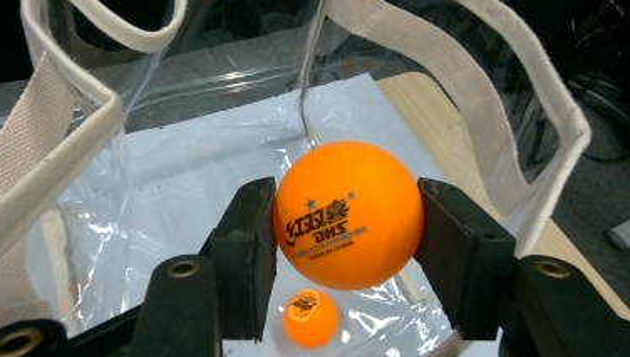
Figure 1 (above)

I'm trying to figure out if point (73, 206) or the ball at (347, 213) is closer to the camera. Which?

the ball at (347, 213)

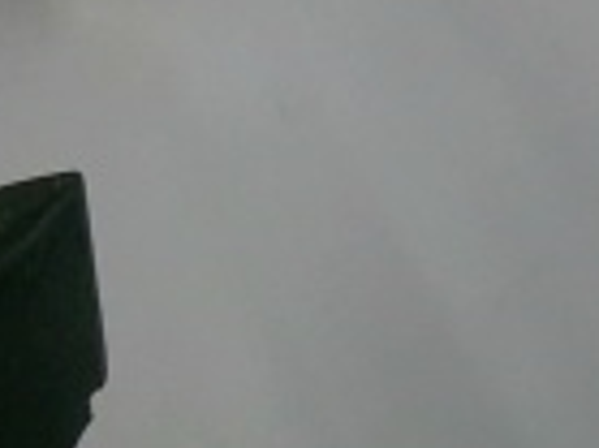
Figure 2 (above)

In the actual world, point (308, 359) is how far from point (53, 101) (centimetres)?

10.1 centimetres

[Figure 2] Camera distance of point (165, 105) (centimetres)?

26.3 centimetres

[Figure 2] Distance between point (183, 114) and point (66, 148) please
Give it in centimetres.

3.1 centimetres

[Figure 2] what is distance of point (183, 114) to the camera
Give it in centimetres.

26.1 centimetres

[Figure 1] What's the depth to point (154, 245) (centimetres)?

29.7 centimetres

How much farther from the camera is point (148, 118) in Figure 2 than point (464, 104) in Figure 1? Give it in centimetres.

4.5 centimetres

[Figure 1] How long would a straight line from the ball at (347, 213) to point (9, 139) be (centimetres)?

17.2 centimetres

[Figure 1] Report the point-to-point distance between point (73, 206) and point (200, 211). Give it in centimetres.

10.2 centimetres

